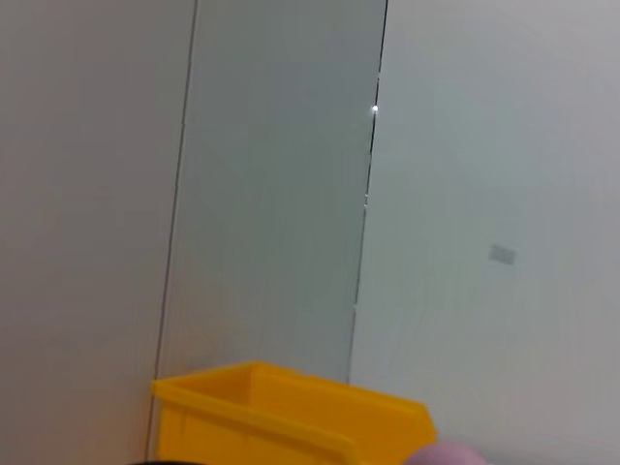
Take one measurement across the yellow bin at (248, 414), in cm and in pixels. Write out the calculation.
Real span: about 21.8 cm
Edges: (162, 413), (427, 413)
Span in pixels = 427 - 162 = 265 px
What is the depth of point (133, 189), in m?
0.476
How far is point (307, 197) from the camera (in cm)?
72.1
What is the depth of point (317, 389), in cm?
54.7
